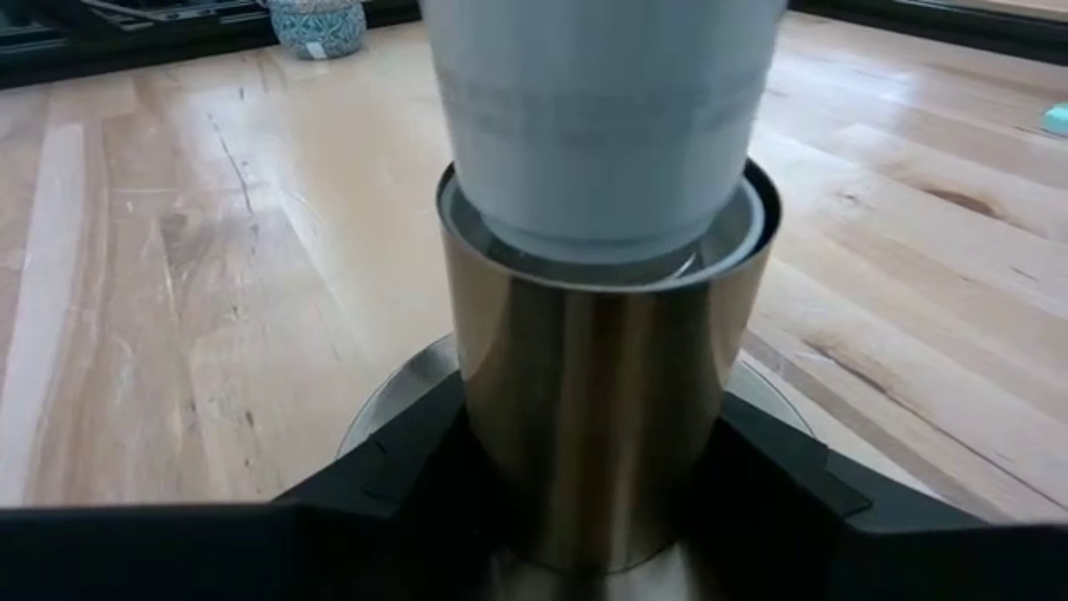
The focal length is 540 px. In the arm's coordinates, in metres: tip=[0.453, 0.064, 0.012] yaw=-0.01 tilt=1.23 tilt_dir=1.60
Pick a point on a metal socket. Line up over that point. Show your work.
Metal socket: pixel (593, 384)
Spot straight below the gripper: (591, 465)
Offset right in the picture ≈ -0.001 m
Offset up in the picture ≈ -0.029 m (measured parallel to the ground, though from here the point appears above the landing spot)
Picture right, in the arm's axes = (cos(yaw), sin(yaw)) = (cos(-0.01), sin(-0.01)) = (1.000, -0.010)
Picture up, in the arm's axes = (-sin(yaw), cos(yaw)) = (0.010, 1.000)
Move = offset right * picture right + offset up * picture up = -0.001 * (1.000, -0.010) + (-0.029) * (0.010, 1.000) = (-0.001, -0.029) m
New position = tip + move = (0.453, 0.064) + (-0.001, -0.029) = (0.452, 0.035) m
Length of the move = sqrt((-0.001)^2 + (-0.029)^2) = 0.029 m
Lined up to begin with (within 0.02 m)? 0.029 >= 0.02, so no
